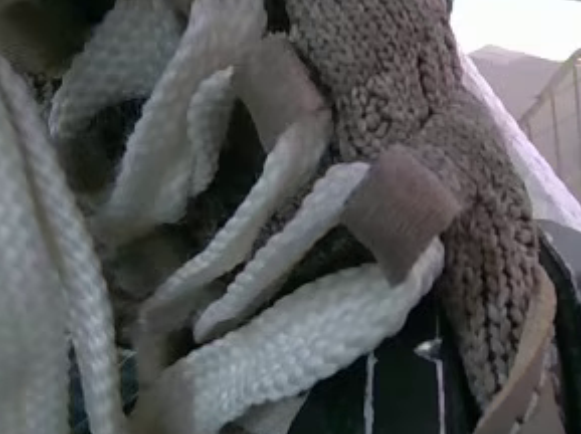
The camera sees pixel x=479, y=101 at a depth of 81 millimetres.
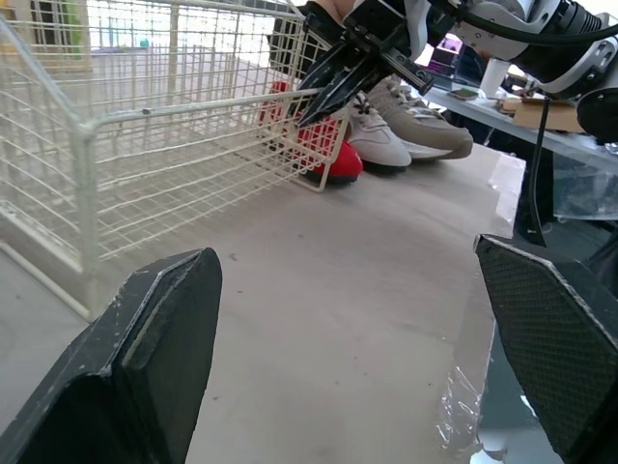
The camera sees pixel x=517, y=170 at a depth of 633 millimetres.
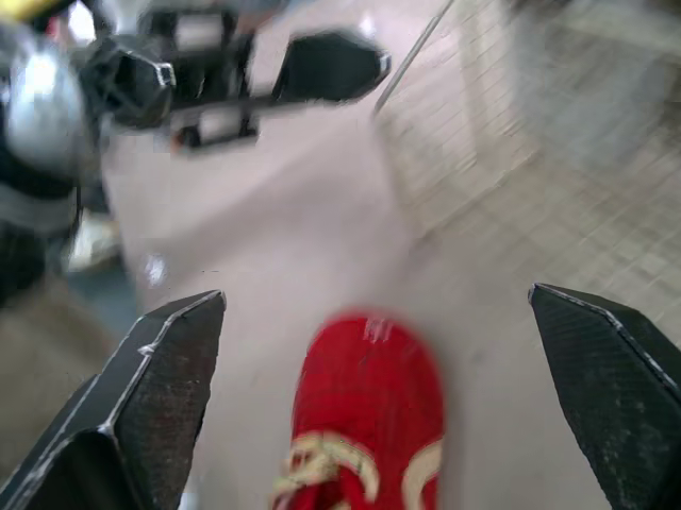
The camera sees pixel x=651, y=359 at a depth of 62 millimetres.
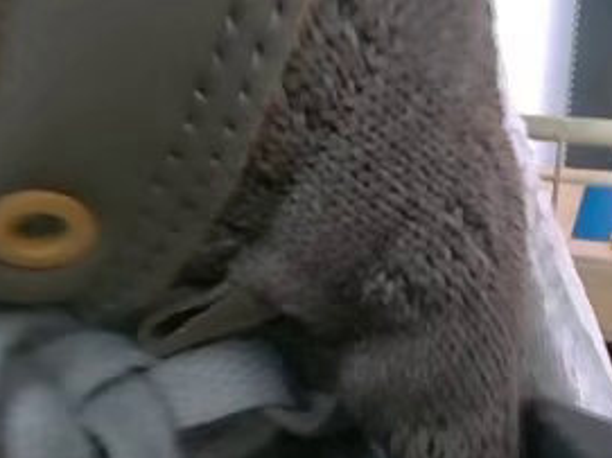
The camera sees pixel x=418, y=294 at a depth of 76 millimetres.
